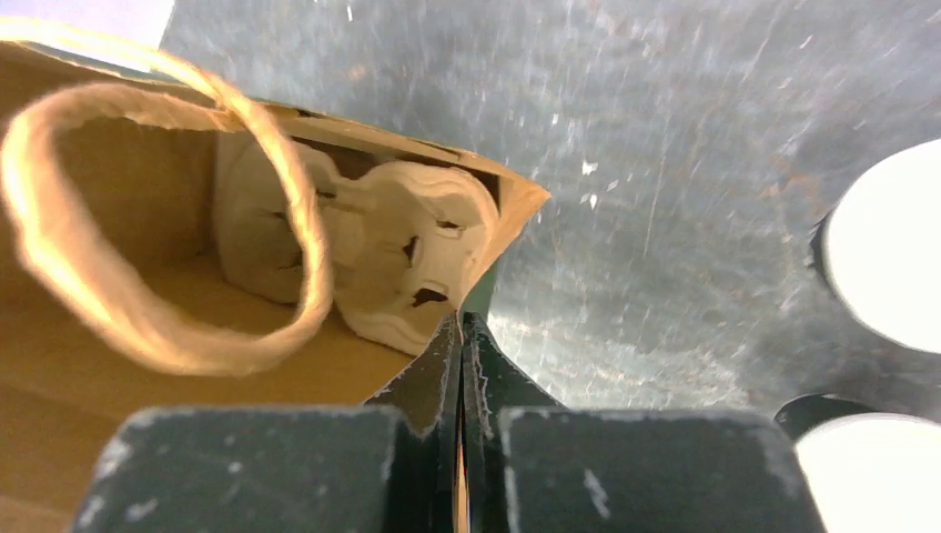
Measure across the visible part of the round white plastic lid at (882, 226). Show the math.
Real size ~ 7.5 cm
Edges: (882, 161), (882, 334)
Apparent size = 334 - 161 = 173 px
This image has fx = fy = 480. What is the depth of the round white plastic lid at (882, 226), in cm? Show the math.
Depth = focal length * real size / apparent size = 480 * 7.5 / 173 = 20.8 cm
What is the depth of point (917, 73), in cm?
28.7
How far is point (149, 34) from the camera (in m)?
0.546
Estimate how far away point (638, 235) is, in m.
0.346
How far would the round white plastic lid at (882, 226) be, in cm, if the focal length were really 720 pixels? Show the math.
Depth = focal length * real size / apparent size = 720 * 7.5 / 173 = 31.2 cm
